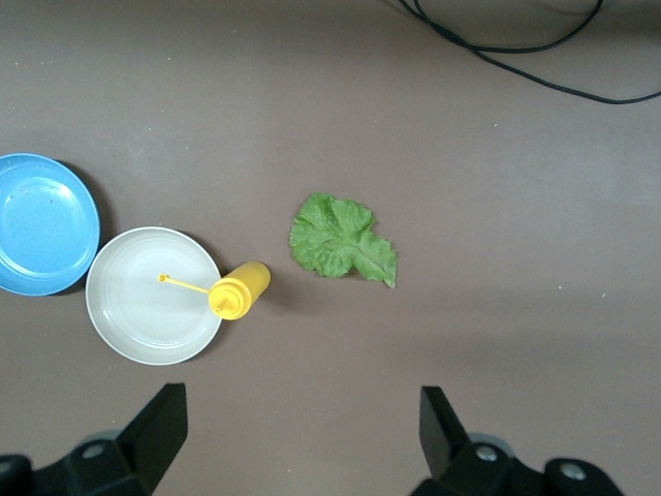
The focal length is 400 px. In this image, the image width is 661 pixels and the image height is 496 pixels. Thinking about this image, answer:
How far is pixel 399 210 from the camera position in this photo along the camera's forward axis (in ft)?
1.86

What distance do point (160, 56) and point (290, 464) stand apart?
0.62 metres

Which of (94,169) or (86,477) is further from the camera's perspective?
(94,169)

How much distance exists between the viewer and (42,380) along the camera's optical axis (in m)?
0.60

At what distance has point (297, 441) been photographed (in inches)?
23.81

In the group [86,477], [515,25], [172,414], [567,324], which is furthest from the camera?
[567,324]

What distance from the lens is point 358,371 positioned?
59.1 cm

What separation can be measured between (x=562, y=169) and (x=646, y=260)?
181 millimetres

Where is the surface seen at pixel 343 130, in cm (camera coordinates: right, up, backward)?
(1.4, 16.5, -55.5)

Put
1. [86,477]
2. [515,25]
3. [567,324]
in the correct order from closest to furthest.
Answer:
[86,477] < [515,25] < [567,324]

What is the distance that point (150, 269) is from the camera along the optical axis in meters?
0.57

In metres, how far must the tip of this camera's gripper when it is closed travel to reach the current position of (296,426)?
0.49

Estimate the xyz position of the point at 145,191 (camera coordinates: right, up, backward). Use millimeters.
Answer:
(-268, 83, -568)

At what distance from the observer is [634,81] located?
0.54 meters

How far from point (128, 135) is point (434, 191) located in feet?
1.44

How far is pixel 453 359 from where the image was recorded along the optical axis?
0.59 m

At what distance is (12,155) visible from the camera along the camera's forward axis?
0.54m

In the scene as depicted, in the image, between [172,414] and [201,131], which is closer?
[172,414]

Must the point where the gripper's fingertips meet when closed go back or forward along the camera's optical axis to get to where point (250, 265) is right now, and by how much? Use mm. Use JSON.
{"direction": "forward", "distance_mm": 381}

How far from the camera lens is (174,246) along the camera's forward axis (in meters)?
0.57

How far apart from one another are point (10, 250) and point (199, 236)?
0.893 ft

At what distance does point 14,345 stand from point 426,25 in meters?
0.75

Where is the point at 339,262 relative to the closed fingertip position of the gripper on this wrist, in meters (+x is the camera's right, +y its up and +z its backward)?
(0.019, 0.042, -0.387)

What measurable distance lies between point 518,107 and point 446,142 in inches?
4.29

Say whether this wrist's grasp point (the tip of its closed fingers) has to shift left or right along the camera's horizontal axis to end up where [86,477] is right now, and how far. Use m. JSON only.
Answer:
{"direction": "left", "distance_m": 0.048}

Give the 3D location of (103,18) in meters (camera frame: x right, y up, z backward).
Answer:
(-0.315, 0.318, -0.544)
